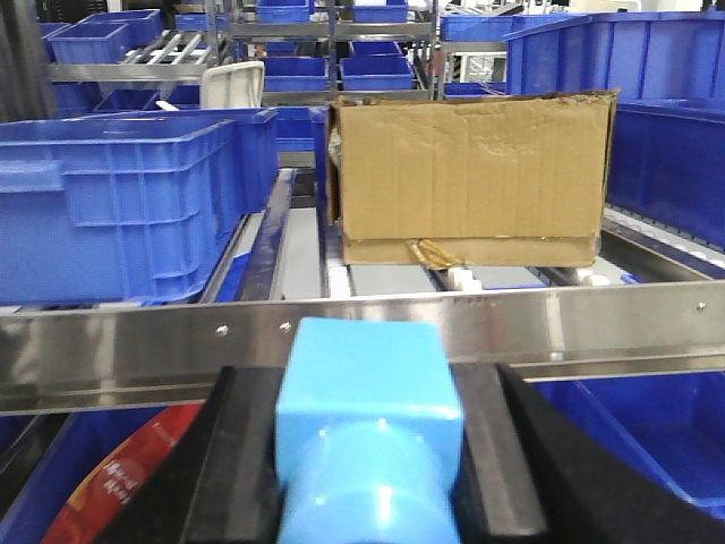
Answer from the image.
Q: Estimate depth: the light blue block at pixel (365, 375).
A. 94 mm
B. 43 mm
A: A. 94 mm
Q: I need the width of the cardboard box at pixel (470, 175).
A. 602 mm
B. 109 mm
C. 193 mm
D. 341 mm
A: C. 193 mm
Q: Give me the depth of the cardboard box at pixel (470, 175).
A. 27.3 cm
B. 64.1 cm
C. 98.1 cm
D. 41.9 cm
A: B. 64.1 cm
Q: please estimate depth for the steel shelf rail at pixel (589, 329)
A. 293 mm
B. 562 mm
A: B. 562 mm
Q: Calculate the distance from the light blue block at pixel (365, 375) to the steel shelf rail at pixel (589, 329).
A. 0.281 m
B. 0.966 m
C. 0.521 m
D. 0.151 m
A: C. 0.521 m
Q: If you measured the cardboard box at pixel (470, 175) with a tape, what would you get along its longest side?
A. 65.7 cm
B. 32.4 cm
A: B. 32.4 cm
